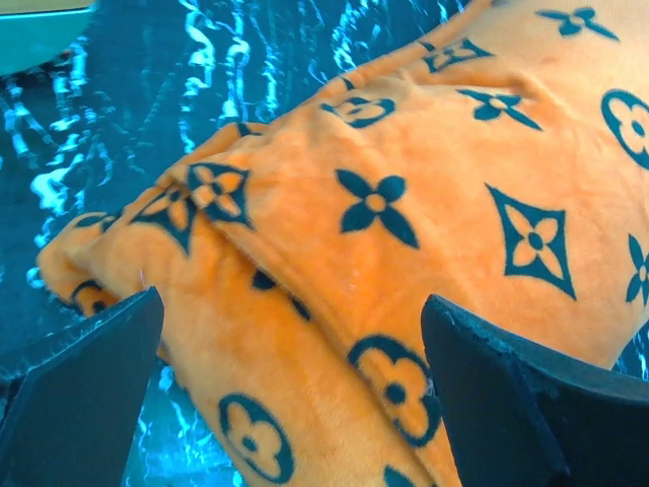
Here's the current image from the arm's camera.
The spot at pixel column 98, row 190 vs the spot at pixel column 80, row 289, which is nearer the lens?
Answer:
spot at pixel column 80, row 289
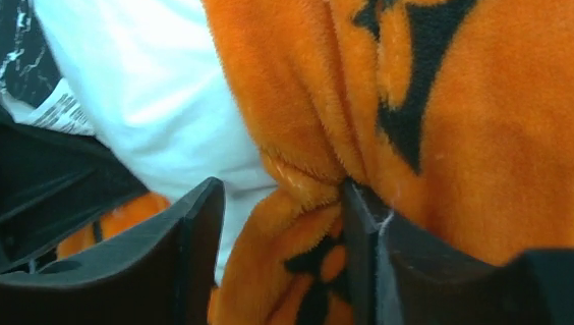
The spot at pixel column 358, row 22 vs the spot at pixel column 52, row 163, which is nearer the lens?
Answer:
spot at pixel column 358, row 22
